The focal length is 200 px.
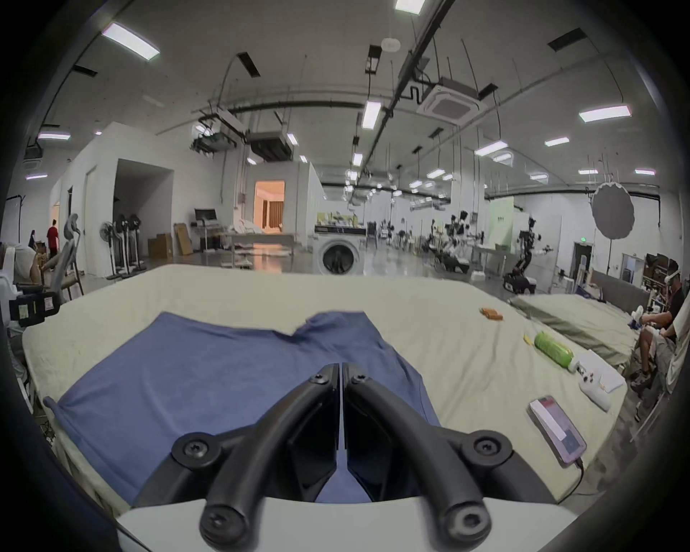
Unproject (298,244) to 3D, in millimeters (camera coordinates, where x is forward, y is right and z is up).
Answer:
(6889, -1605, 1094)

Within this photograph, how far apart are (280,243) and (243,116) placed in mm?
5955

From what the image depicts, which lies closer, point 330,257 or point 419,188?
point 330,257

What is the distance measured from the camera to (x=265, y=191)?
7012mm

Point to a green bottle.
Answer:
(553,350)

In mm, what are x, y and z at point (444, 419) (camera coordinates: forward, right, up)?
(255, 161, -234)

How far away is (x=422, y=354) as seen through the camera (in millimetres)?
437

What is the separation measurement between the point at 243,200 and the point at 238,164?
131.5cm

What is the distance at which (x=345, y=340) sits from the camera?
1.506 feet

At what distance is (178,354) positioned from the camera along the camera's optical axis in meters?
0.328

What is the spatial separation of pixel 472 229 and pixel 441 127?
418.4 cm

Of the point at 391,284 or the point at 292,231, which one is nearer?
the point at 391,284

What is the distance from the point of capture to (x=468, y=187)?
588.6 cm

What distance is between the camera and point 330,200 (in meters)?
8.450

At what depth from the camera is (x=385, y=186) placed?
8218 millimetres

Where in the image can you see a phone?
(557, 428)

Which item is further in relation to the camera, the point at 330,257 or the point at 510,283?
the point at 510,283

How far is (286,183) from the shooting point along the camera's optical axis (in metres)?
6.432

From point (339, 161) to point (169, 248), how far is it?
7731 millimetres
